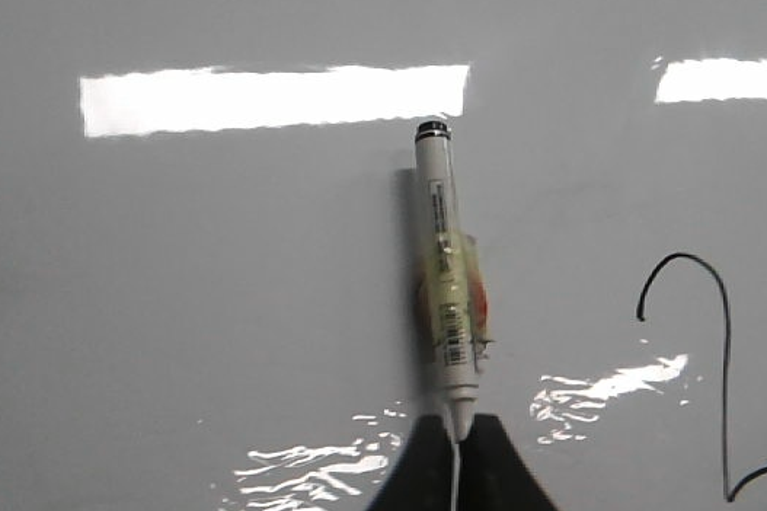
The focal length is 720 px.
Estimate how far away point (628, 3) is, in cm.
40.0
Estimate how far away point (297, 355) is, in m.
0.26
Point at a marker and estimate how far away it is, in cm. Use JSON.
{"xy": [450, 307], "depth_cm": 26.4}
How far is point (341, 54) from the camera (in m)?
0.31
